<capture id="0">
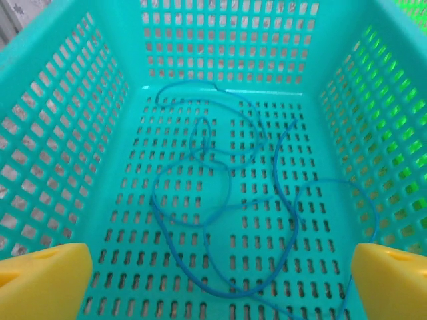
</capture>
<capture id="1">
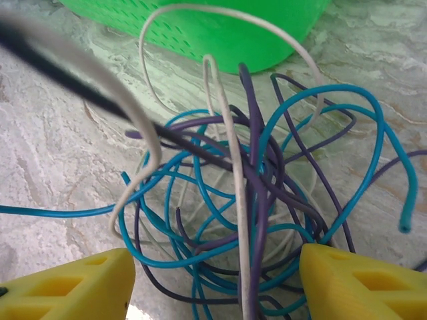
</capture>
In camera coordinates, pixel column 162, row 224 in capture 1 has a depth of 125 mm.
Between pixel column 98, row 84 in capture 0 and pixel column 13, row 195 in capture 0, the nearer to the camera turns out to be pixel column 13, row 195 in capture 0.
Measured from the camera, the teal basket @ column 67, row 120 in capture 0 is 192 mm away.
